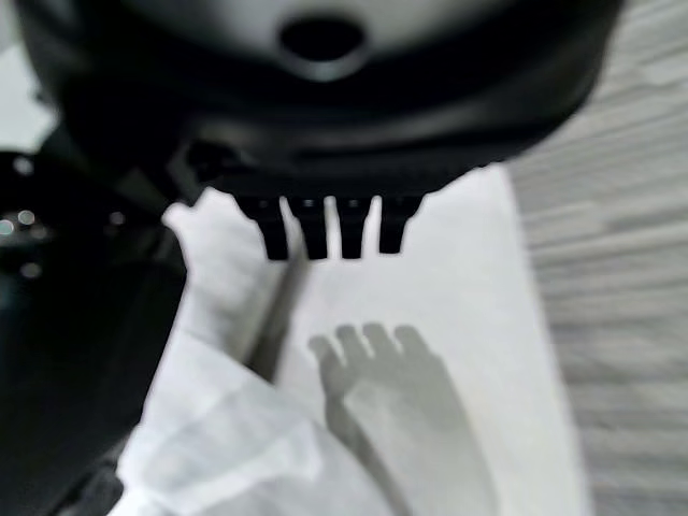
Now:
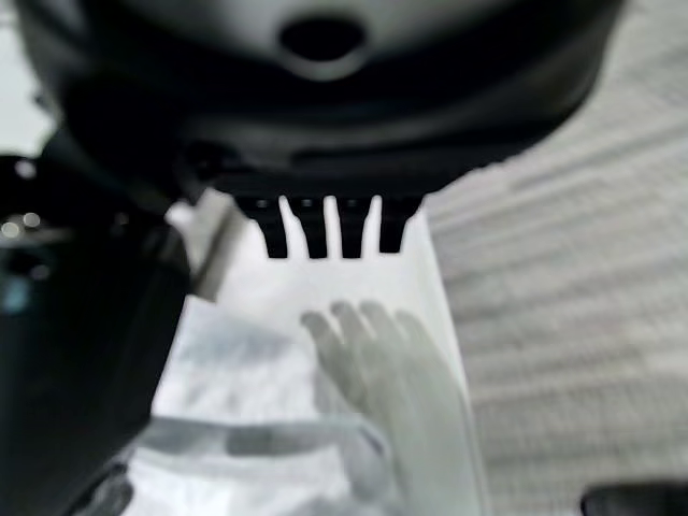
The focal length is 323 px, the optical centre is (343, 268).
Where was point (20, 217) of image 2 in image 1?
on the gripper
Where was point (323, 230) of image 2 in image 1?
on the gripper
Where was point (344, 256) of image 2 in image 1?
on the gripper
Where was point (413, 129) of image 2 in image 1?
on the gripper
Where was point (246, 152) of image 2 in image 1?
on the gripper
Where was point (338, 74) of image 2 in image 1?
on the gripper
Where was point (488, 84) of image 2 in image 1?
on the gripper
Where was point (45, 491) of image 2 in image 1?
on the gripper
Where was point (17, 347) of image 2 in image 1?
on the gripper
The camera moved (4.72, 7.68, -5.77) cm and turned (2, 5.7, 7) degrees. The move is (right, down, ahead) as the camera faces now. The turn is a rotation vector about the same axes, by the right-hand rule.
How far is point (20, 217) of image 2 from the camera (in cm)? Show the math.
In image 1: it moves with the camera, so can't triangulate
Depth ≈ 4.5 cm
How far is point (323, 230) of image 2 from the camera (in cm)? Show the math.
In image 1: it moves with the camera, so can't triangulate
Depth ≈ 11.9 cm
